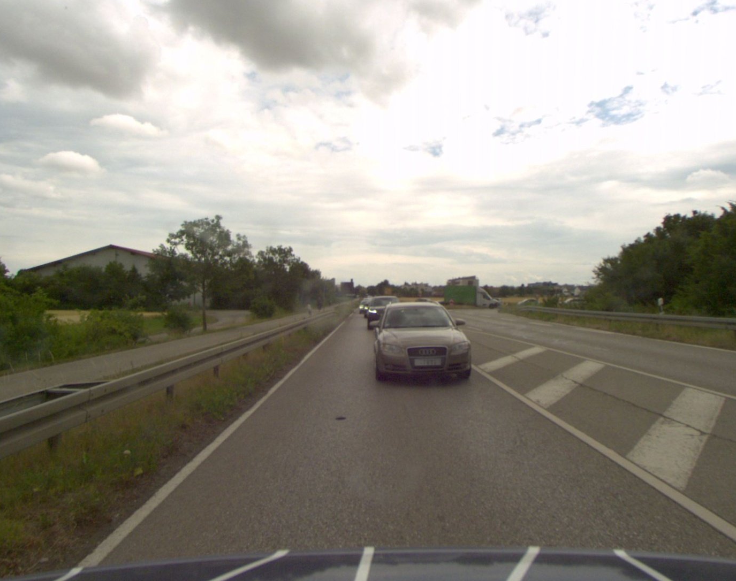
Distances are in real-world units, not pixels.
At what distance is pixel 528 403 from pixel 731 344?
9.28m

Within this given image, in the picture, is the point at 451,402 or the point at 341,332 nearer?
the point at 451,402

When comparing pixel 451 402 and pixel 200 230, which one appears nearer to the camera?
pixel 451 402

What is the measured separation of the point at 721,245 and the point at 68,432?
2691 cm

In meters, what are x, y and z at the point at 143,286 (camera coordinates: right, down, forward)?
(-28.72, -0.41, 62.24)

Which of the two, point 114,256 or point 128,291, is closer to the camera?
point 128,291

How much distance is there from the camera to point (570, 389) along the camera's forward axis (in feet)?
27.3

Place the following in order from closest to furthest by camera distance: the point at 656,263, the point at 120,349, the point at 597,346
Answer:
the point at 597,346 < the point at 120,349 < the point at 656,263

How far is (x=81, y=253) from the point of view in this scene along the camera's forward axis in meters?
76.2

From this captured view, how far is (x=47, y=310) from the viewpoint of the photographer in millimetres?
13995

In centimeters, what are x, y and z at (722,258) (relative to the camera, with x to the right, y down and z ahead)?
(1552, -138, 2136)

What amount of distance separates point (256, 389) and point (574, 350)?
9.70 metres

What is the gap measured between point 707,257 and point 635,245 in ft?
50.5

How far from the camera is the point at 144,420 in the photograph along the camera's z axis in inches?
235

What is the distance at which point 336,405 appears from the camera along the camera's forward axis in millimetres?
7568

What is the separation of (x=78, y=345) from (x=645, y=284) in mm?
32703

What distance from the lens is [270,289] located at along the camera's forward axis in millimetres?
62225

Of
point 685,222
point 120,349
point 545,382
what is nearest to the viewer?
point 545,382

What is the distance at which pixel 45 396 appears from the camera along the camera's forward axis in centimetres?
897

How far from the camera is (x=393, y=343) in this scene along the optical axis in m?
8.77

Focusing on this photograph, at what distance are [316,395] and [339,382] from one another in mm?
1272

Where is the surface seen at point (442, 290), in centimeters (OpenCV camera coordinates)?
(1040, 5, 6860)

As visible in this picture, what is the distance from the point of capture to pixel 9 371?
12.1 metres
